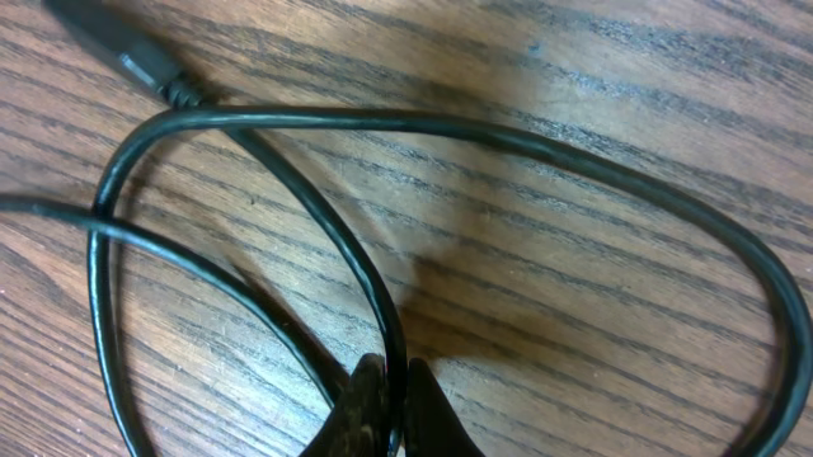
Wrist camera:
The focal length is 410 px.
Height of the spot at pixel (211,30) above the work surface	0.0 centimetres
